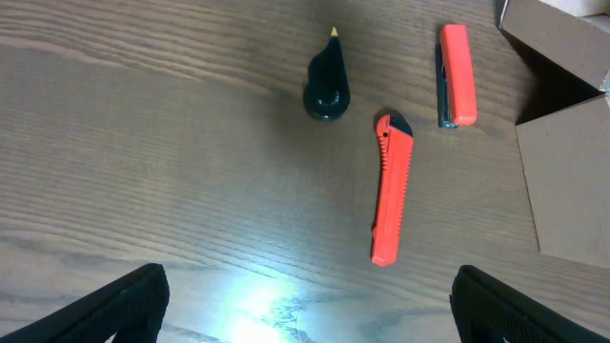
axial distance tip to the red cutter at [395, 133] (cm)	22
left/right shift for the red cutter at [395, 133] (cm; positive means right)	9
